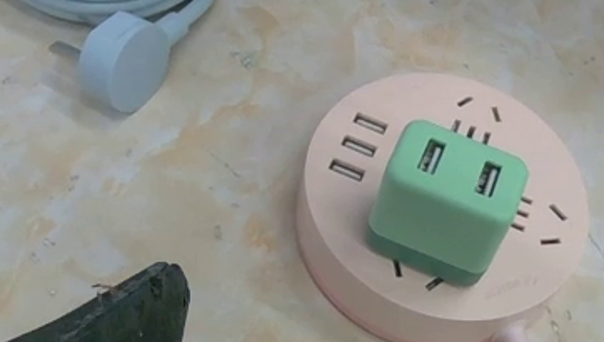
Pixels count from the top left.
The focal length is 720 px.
**Question:** What is the depth value of the spot at pixel (476, 269)? (in cm)
**Answer:** 22

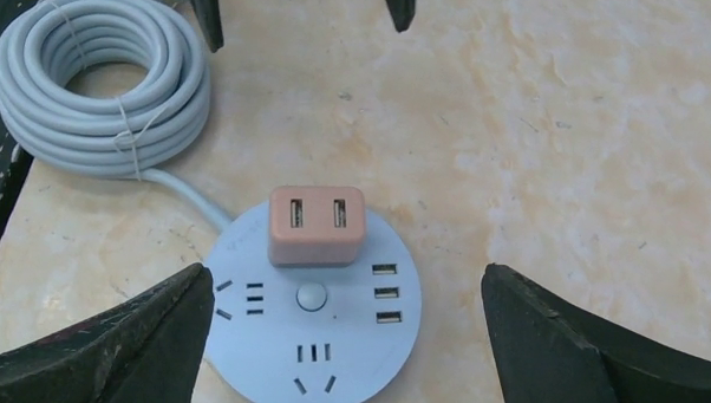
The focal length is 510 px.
**Question:** What is the depth value of the spot at pixel (579, 305)? (in cm)
**Answer:** 29

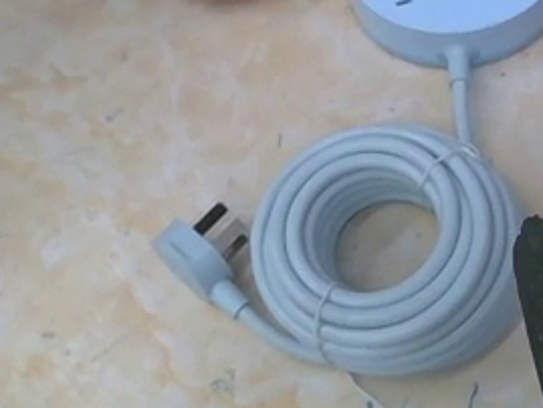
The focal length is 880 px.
**Question:** What is the depth value of the spot at pixel (313, 81)? (in cm)
**Answer:** 43

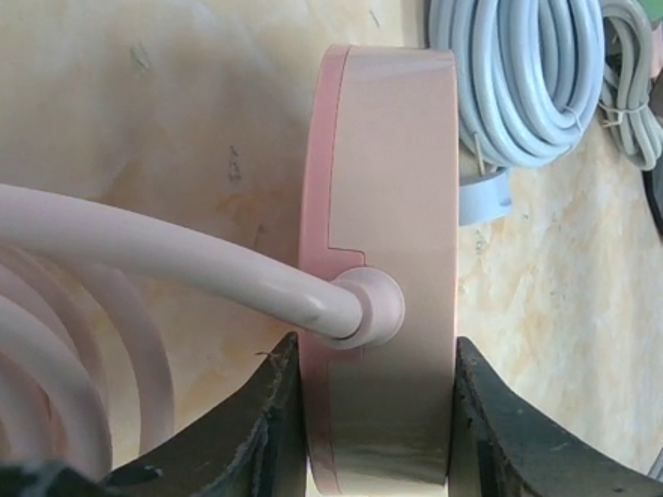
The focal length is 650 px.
**Question:** What is the depth value of the spot at pixel (254, 93)? (in cm)
**Answer:** 19

